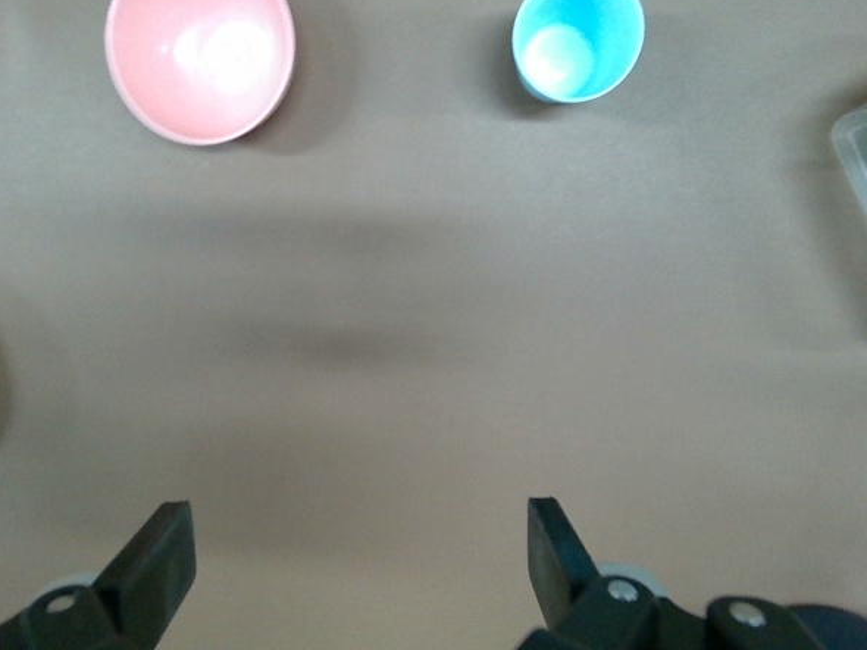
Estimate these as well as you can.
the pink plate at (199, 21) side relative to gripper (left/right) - Left
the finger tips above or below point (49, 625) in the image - Above
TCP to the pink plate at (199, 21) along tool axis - 29.4 cm
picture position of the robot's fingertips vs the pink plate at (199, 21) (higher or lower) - Lower
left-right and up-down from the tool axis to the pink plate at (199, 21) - Left by 13.9 cm, up by 23.8 cm
